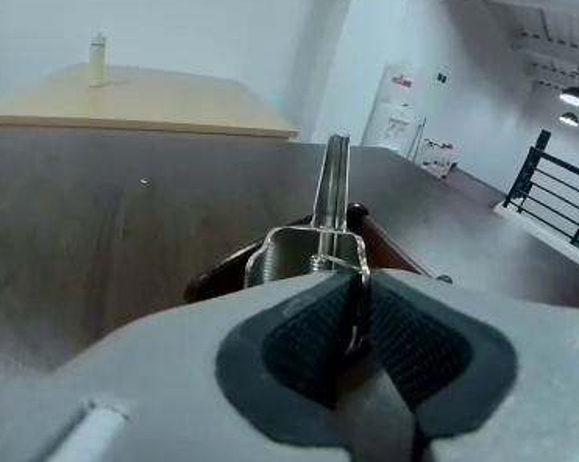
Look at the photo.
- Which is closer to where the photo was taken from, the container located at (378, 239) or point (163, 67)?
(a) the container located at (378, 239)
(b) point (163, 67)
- (a)
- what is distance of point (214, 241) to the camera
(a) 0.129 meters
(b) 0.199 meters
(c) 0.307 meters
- (c)
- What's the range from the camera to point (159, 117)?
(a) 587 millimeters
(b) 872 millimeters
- (a)
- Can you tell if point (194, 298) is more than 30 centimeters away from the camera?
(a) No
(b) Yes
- (a)
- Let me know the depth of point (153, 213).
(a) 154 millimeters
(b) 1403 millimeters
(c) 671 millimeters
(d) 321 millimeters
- (d)
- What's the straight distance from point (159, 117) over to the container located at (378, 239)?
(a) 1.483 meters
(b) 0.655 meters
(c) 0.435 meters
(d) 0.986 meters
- (b)
